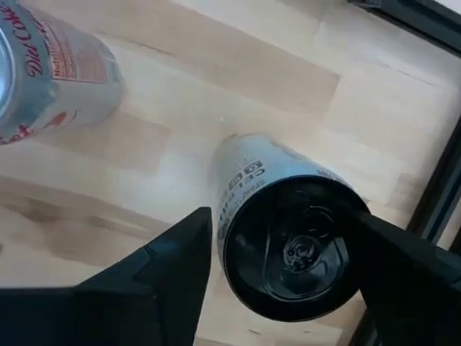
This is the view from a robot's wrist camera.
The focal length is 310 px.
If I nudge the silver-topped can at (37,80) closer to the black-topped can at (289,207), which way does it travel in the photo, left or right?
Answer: right
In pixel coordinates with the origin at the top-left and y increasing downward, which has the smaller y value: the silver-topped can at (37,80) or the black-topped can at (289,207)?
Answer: the silver-topped can
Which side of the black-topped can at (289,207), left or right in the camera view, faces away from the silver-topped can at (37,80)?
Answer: right
